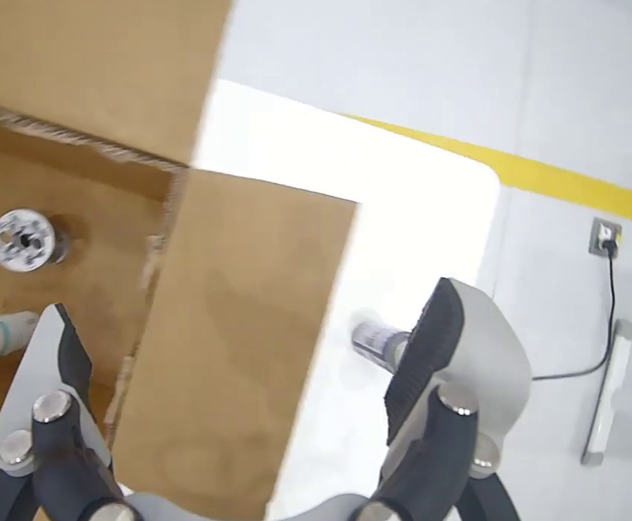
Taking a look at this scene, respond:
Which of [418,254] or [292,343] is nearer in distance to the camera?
[292,343]

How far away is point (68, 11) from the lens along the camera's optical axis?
0.207 metres

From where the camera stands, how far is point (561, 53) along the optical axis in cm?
125.0

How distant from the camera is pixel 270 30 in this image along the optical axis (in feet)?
3.326

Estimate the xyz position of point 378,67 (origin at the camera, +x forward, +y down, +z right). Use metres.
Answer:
(1.085, -0.555, 0.184)

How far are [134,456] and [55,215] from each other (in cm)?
27.3

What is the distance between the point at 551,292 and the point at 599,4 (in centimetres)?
104.8

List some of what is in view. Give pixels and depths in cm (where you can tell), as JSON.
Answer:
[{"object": "round white disc", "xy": [22, 240], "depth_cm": 30.5}, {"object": "small clear tube", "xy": [375, 338]}]

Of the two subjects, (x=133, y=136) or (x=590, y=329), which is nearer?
(x=133, y=136)

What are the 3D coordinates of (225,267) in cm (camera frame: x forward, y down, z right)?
(22.7, 0.7, -5.7)

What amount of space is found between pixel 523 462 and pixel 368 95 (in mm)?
1163

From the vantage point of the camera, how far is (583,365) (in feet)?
3.922

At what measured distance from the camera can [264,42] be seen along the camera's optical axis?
1.007m

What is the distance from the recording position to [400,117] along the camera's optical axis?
109.2cm

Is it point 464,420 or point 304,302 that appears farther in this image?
point 304,302

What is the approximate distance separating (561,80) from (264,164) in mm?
1282

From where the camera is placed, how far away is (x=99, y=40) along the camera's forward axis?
215 millimetres

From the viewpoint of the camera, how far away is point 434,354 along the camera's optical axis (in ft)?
0.288
